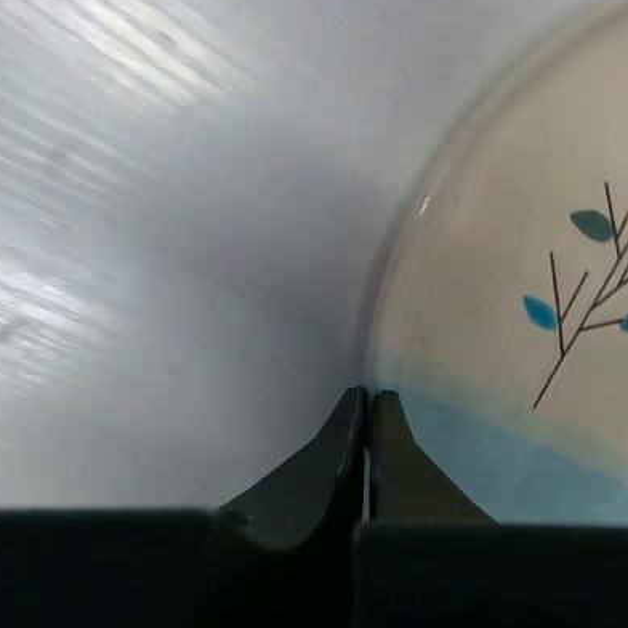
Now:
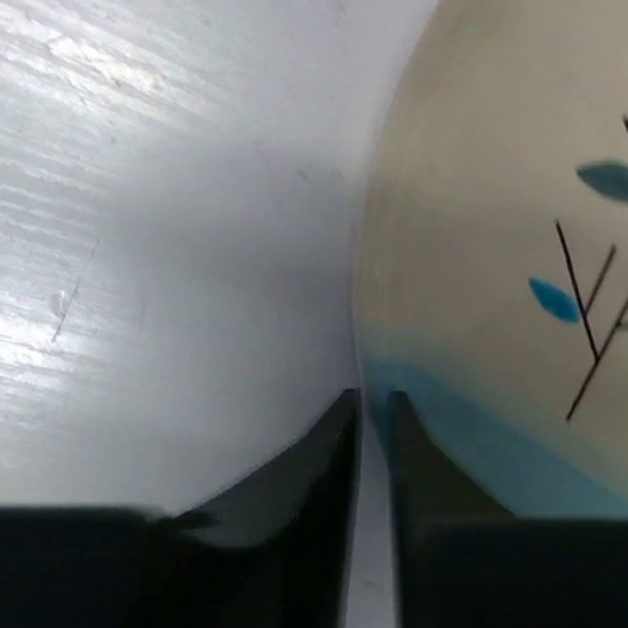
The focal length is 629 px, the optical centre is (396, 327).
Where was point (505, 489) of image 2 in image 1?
hidden
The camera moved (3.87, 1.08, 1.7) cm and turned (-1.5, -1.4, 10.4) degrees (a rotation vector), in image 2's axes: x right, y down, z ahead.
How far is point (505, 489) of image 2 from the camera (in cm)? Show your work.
Same point in image 1: hidden, so can't triangulate
Estimated depth ≈ 17.4 cm
